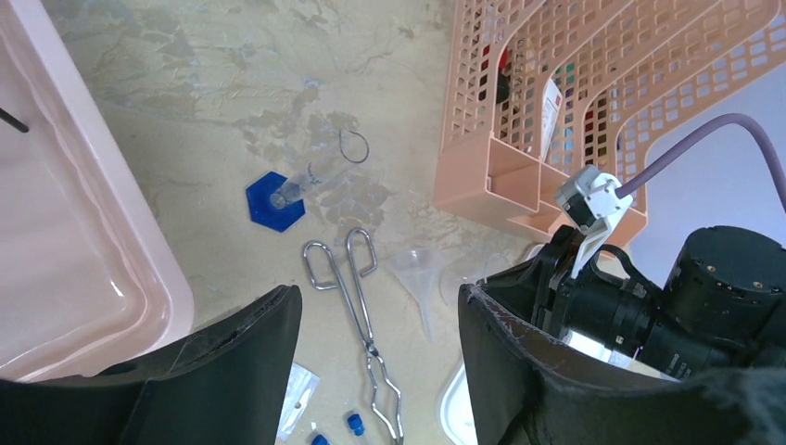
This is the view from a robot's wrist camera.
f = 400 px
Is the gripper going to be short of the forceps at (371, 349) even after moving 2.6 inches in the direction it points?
Yes.
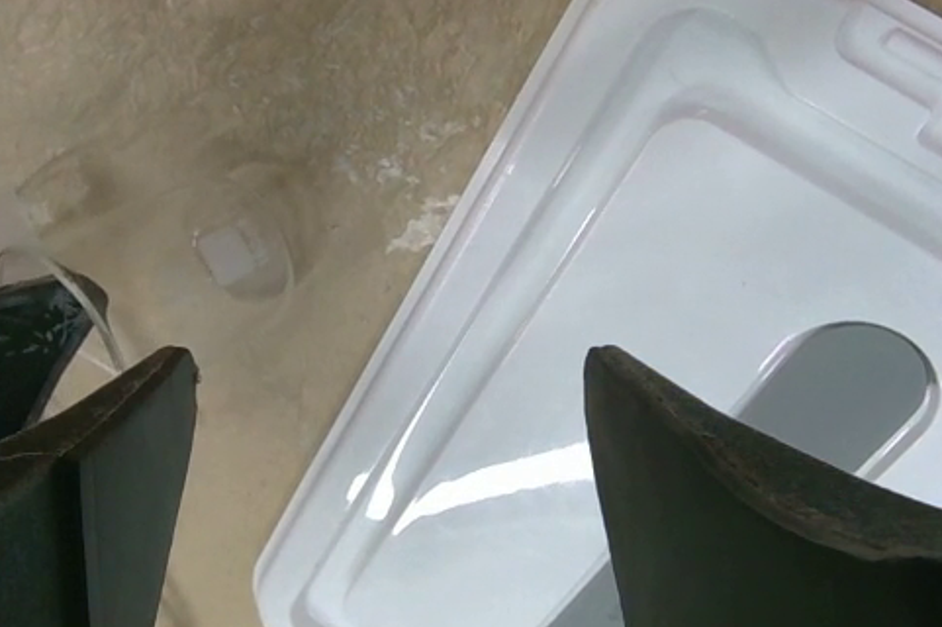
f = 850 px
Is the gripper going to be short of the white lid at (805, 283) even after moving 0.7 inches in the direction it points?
Yes.
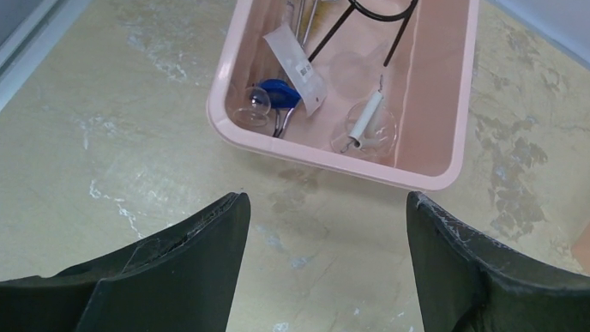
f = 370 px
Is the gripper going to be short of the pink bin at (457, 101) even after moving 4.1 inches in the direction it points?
Yes.
